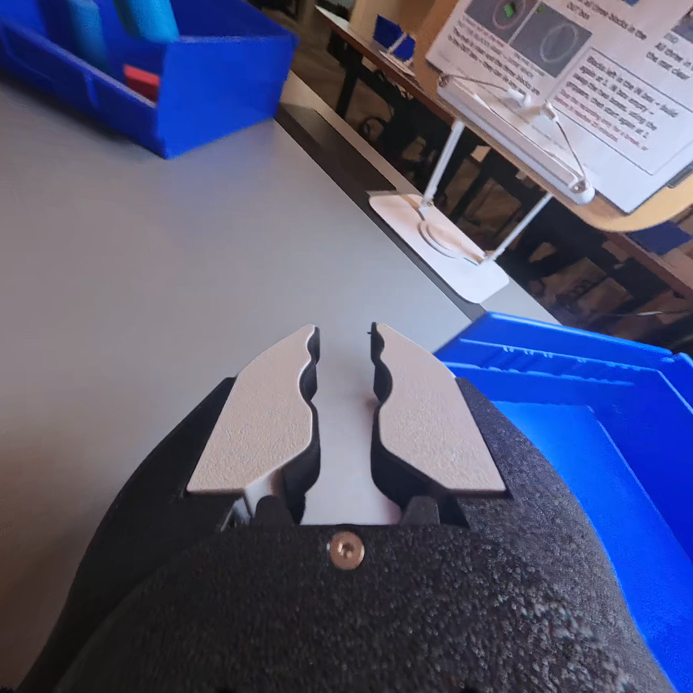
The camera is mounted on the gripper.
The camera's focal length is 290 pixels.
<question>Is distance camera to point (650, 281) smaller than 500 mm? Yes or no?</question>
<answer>No</answer>
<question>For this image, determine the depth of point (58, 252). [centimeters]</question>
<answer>20.7 cm</answer>
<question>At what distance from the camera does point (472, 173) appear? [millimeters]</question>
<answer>3143 mm</answer>
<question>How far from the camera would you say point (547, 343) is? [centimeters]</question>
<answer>22.8 cm</answer>
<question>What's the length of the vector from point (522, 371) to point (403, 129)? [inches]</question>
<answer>90.3 in</answer>
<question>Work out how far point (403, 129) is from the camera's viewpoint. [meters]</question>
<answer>1.976 m</answer>
